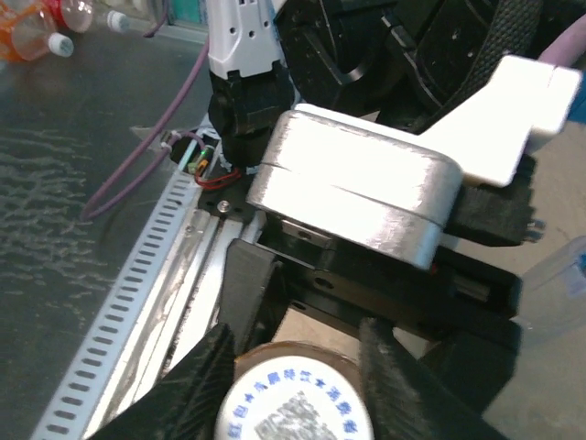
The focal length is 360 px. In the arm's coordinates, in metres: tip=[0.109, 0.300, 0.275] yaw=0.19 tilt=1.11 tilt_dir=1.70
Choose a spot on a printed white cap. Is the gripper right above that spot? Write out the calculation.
Printed white cap: at (295, 420)
Where the gripper would land: (262, 431)
Error right in the image ≈ -0.004 m
Error up in the image ≈ -0.021 m, after correcting for the viewing angle (in raw pixels, the point is above the landing spot)
Image right, in the arm's axes = (cos(yaw), sin(yaw)) = (cos(0.19), sin(0.19)) = (0.982, 0.189)
Image up, in the arm's axes = (-sin(yaw), cos(yaw)) = (-0.189, 0.982)
Move = error right × image right + error up × image up = -0.004 × (0.982, 0.189) + (-0.021) × (-0.189, 0.982) = (0.000, -0.021) m
Target = tip + move = (0.109, 0.300) + (0.000, -0.021) = (0.109, 0.279) m
Length of the move = √(0.000² + (-0.021)²) = 0.021 m
Lined up (within 0.02 m)? 0.021 ≥ 0.02, so no
